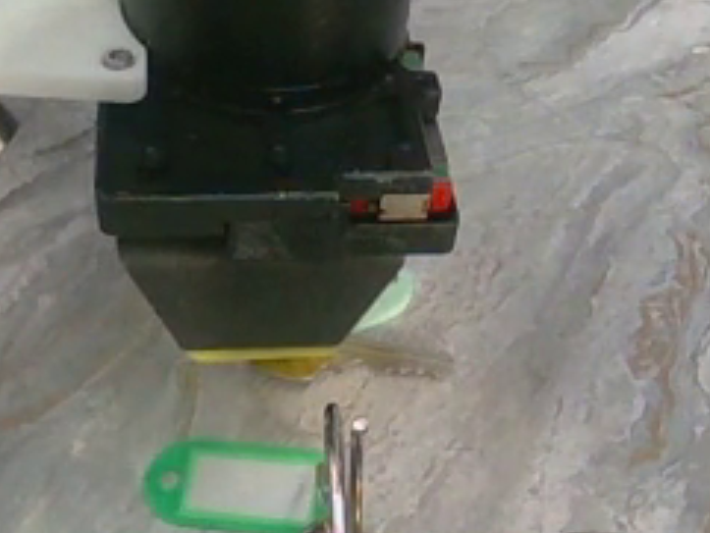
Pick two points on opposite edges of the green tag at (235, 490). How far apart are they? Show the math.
Actual size ~ 2.2 cm
Edges: (232, 531), (240, 443)
Size in the image = sqrt((240 - 232)**2 + (531 - 443)**2) = 88 px
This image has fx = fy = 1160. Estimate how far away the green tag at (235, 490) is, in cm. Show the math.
Distance from the camera = focal length * actual size / size in the image = 1160 * 2.2 / 88 = 29.0 cm
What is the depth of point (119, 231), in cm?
20.3
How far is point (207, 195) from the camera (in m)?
0.200
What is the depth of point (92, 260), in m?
0.337
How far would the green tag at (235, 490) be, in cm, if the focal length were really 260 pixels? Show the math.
Distance from the camera = focal length * actual size / size in the image = 260 * 2.2 / 88 = 6.5 cm
